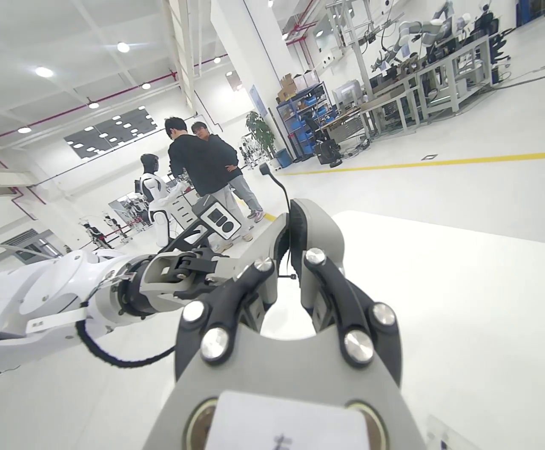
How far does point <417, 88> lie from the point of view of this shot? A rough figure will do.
313 centimetres
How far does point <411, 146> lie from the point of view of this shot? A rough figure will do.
266 centimetres
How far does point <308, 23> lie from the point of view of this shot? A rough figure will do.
558 centimetres
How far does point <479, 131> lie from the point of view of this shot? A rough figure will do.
210 centimetres
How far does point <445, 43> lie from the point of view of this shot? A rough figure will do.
279 centimetres
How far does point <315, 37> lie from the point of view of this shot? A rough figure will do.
557 centimetres
